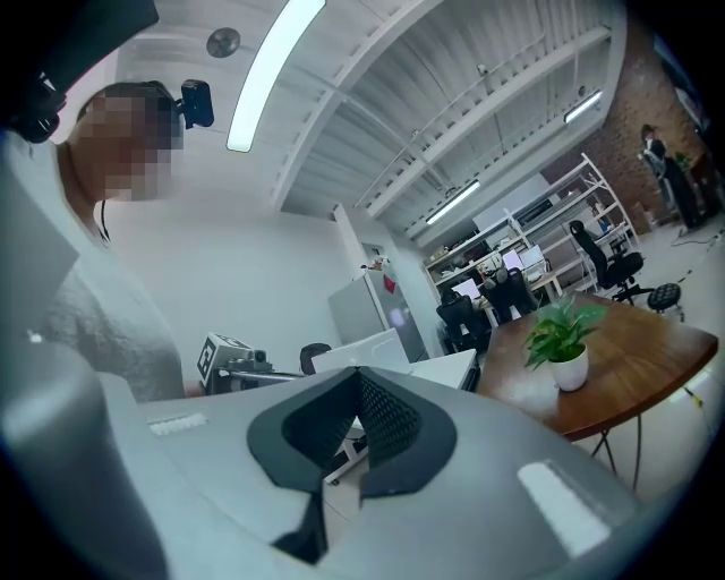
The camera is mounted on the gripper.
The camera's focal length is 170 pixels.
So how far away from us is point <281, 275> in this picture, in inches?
About 59.7 inches from the camera.
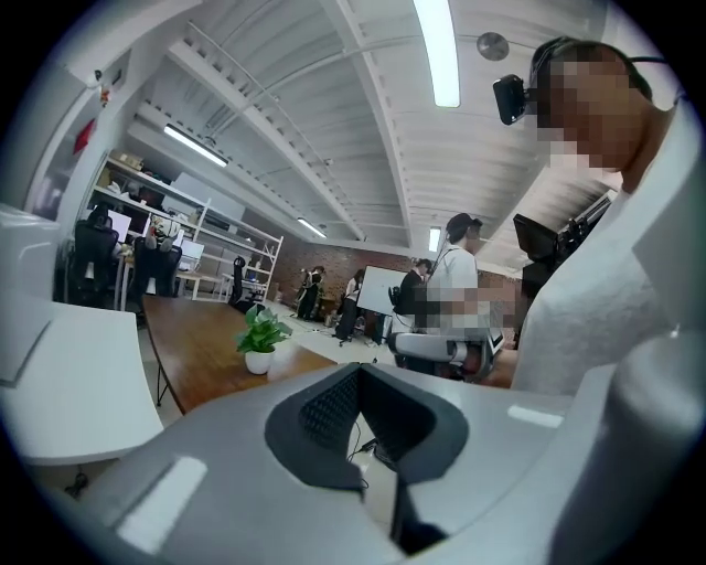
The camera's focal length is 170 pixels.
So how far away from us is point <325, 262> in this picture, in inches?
About 201.2 inches from the camera.
